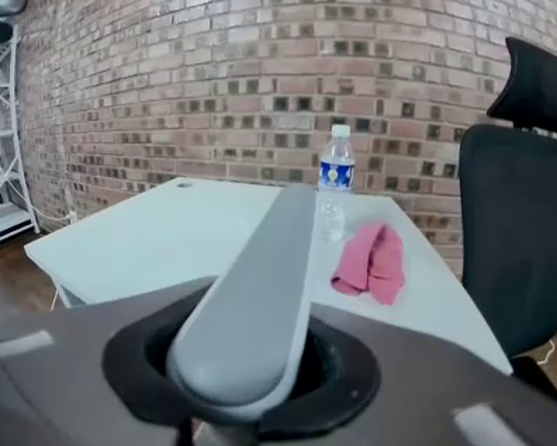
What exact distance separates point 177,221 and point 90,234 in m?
0.197

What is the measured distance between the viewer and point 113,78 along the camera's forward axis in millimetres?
621

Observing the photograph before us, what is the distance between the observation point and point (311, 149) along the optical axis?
0.651 meters

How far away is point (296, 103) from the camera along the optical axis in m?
0.592

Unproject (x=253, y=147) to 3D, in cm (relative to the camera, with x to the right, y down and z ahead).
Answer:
(-8.0, -25.4, 67.6)

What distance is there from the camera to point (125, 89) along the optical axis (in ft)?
2.099

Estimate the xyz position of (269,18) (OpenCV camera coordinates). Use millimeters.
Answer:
(-9, -631, 474)

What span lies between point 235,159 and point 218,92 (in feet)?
0.808

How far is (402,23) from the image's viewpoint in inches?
16.66

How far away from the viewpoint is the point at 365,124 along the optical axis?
589 mm

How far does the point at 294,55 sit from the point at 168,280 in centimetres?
67.8

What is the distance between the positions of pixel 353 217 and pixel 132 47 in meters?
1.049

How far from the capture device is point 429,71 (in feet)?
1.568

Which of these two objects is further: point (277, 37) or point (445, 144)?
point (445, 144)

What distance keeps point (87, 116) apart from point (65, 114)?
25.8cm

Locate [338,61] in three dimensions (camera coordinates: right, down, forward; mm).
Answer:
(197, -471, 514)

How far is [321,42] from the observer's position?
495 mm

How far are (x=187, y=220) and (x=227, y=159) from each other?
33.1 centimetres

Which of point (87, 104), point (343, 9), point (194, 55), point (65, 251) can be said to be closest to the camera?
point (65, 251)

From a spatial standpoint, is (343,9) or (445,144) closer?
(343,9)

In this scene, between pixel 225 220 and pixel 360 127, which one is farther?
pixel 360 127

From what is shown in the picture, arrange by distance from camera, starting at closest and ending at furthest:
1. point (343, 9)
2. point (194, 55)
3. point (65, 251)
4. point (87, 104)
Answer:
1. point (65, 251)
2. point (343, 9)
3. point (194, 55)
4. point (87, 104)

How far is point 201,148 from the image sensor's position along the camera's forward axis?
0.709 metres
